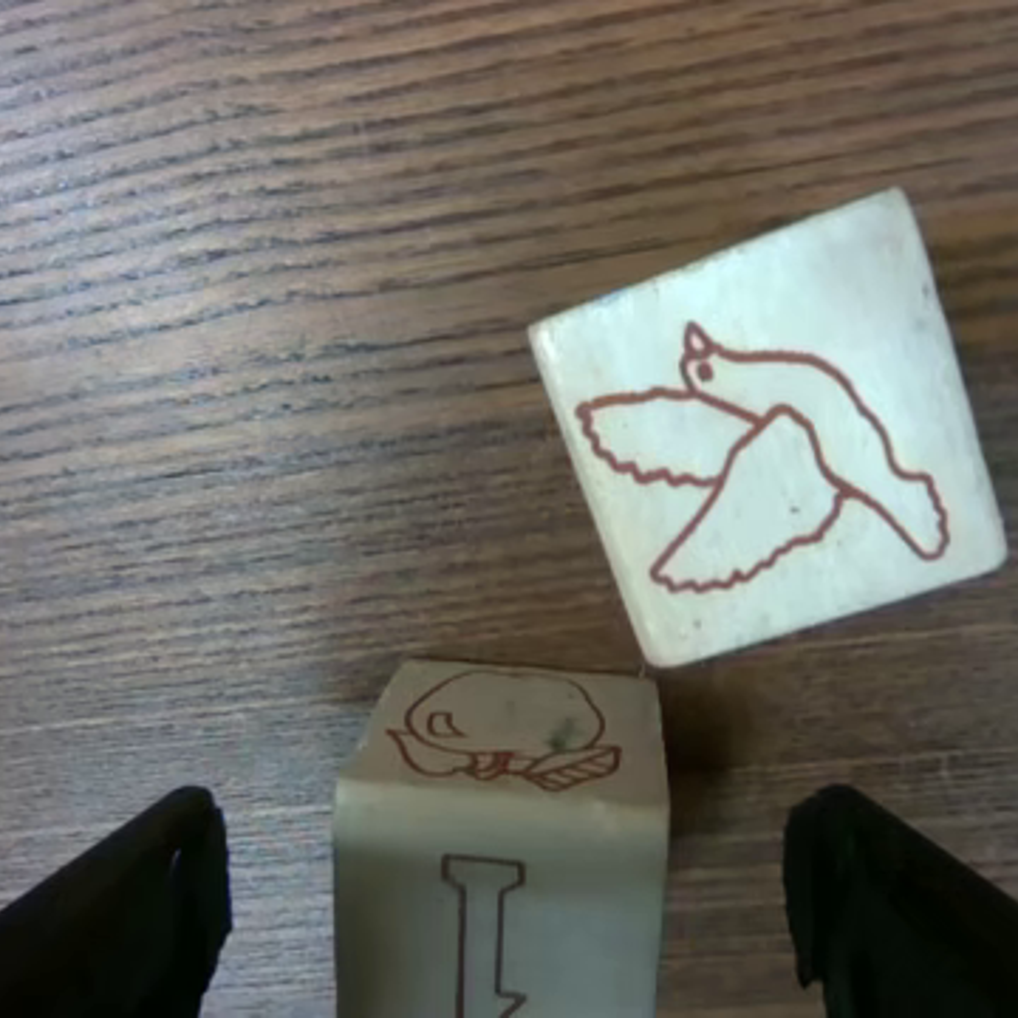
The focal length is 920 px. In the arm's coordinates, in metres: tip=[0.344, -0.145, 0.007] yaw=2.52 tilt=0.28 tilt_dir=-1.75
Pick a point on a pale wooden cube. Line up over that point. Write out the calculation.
Pale wooden cube: at (504, 804)
Where the gripper would land: (512, 836)
Gap right in the picture ≈ 0.001 m
Gap up in the picture ≈ 0.011 m
Picture right, in the arm's axes = (cos(yaw), sin(yaw)) = (cos(2.52), sin(2.52)) = (-0.813, 0.582)
Picture up, in the arm's axes = (-sin(yaw), cos(yaw)) = (-0.582, -0.813)
Move = gap right × picture right + gap up × picture up = 0.001 × (-0.813, 0.582) + 0.011 × (-0.582, -0.813) = (-0.007, -0.008) m
Goal = tip + move = (0.344, -0.145) + (-0.007, -0.008) = (0.337, -0.153) m
Length of the move = √((-0.007)² + (-0.008)²) = 0.011 m
Lined up already (within 0.02 m)? 0.011 < 0.02, so yes
